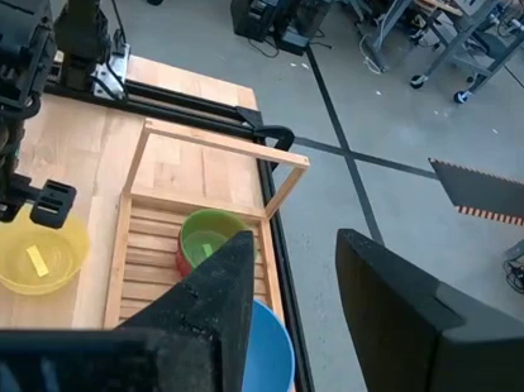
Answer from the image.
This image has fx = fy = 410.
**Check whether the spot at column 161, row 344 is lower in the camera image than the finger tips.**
Yes.

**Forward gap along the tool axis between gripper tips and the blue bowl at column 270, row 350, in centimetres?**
26.1 centimetres.

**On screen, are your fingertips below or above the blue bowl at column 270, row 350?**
Above.

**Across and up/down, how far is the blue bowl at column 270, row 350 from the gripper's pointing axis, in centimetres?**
Right by 0.8 centimetres and down by 28.5 centimetres.

